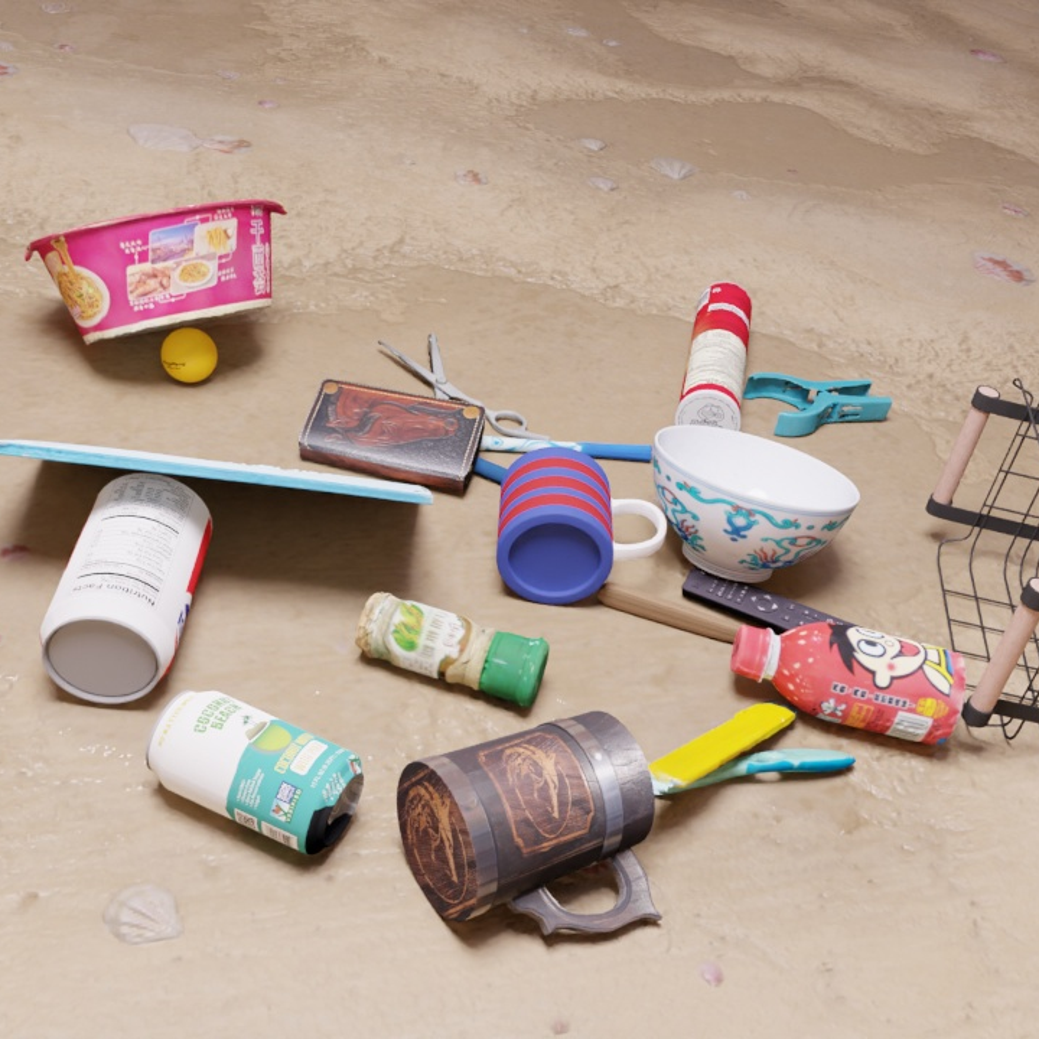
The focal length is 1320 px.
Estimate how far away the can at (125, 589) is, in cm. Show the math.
Opposite edges: (169, 477), (85, 701)
Real span across the view ≈ 13.6 cm
Span in pixels = √((169 - 85)² + (701 - 477)²) = 239 px
Depth = focal length · real span / span in pixels = 1320 · 13.6 / 239 = 75.1 cm
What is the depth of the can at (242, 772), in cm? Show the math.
Opposite edges: (156, 724), (353, 815)
Real span across the view ≈ 11.0 cm
Span in pixels = √((353 - 156)² + (815 - 724)²) = 217 px
Depth = focal length · real span / span in pixels = 1320 · 11.0 / 217 = 66.9 cm
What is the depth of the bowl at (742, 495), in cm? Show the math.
Opposite edges: (657, 500), (859, 500)
Real span across the view ≈ 13.9 cm
Span in pixels = 859 - 657 = 202 px
Depth = focal length · real span / span in pixels = 1320 · 13.9 / 202 = 90.8 cm
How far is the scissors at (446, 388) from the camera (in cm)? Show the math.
Opposite edges: (378, 343), (546, 440)
Real span across the view ≈ 15.3 cm
Span in pixels = √((546 - 378)² + (440 - 343)²) = 194 px
Depth = focal length · real span / span in pixels = 1320 · 15.3 / 194 = 104.1 cm
